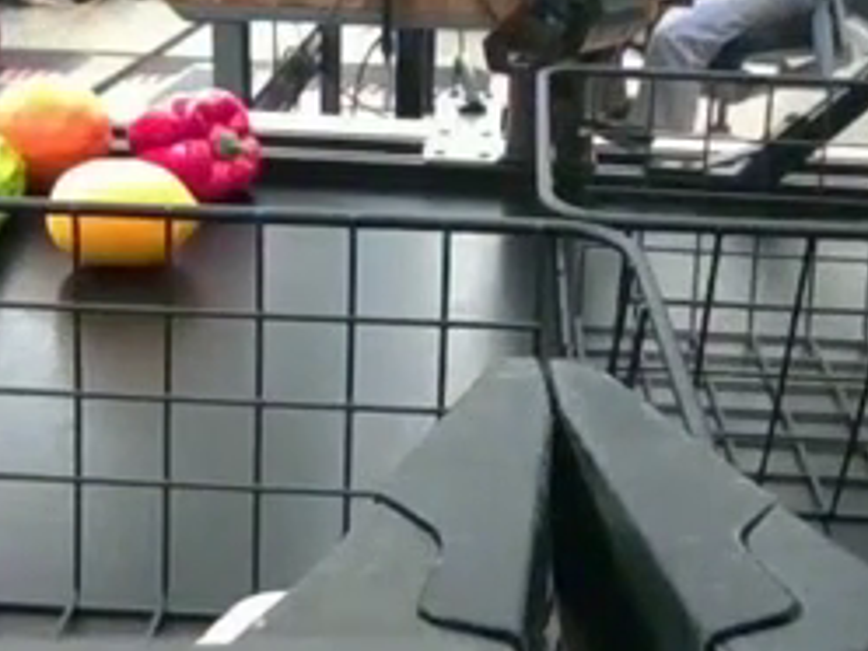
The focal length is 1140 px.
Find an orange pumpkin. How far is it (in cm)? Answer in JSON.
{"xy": [50, 117], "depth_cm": 72.3}
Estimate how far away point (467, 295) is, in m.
0.597
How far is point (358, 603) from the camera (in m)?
0.062
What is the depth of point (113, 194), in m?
0.652
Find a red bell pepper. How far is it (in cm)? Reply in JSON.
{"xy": [190, 138], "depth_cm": 73.8}
